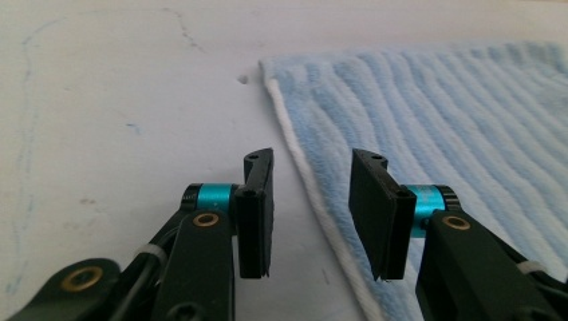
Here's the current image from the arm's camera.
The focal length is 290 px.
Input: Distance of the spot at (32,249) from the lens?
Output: ~90 millimetres.
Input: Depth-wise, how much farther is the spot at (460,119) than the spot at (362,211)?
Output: ~89 millimetres.
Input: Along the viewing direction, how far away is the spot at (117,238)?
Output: ~97 millimetres.
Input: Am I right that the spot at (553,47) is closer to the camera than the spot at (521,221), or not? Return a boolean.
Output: False
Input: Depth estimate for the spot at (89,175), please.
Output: ~107 millimetres.
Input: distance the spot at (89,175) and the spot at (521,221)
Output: ~194 millimetres.
